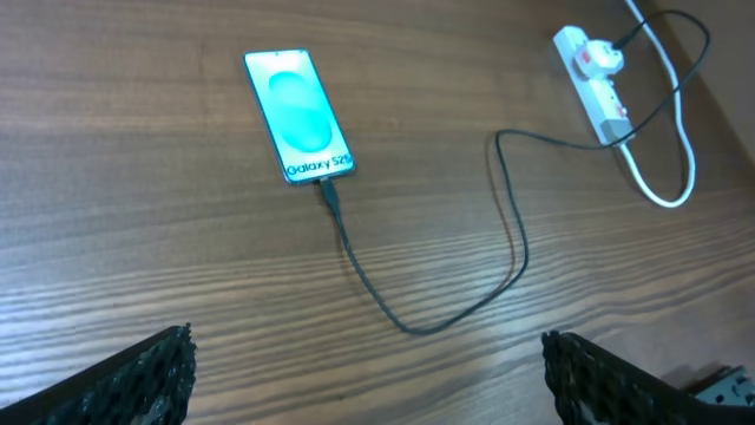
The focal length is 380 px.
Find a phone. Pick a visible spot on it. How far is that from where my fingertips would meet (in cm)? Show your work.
Where the fingertips would meet: pixel (373, 349), depth: about 9.5 cm
Phone: pixel (308, 137), depth: about 36.3 cm
Forward = object depth - fingertip depth = 36.3 - 9.5 = 26.8 cm
Right of the fingertips: about -6.5 cm
Down from the fingertips: about -10.6 cm
Distance = sqrt(forward^2 + right^2 + down^2) = sqrt(26.8^2 + (-6.5)^2 + (-10.6)^2) = 29.5 cm
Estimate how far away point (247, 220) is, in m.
0.32
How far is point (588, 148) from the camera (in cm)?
53.8
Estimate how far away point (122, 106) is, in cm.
31.6
